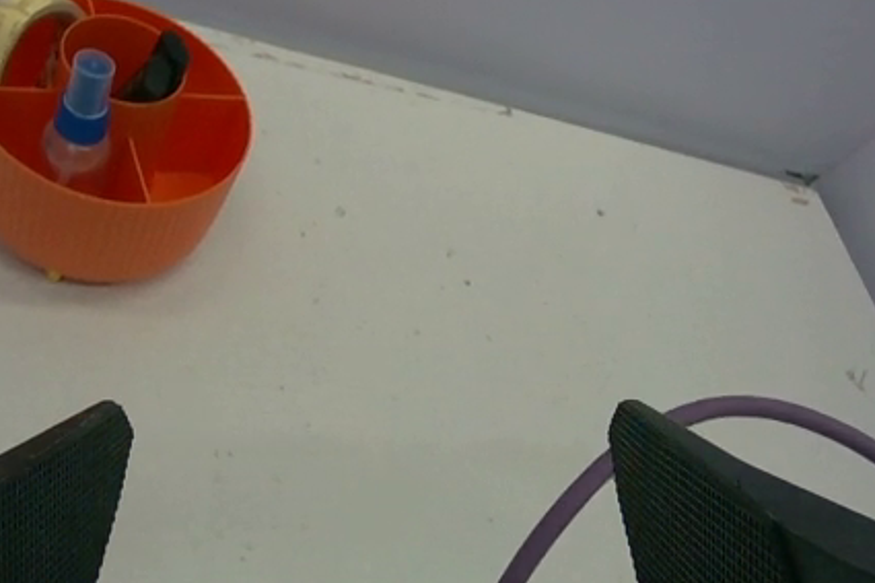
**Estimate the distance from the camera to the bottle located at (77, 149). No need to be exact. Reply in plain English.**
It's roughly 368 mm from the lens.

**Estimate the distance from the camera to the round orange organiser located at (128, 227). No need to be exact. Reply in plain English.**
It's roughly 408 mm from the lens.

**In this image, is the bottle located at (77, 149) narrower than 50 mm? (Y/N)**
Y.

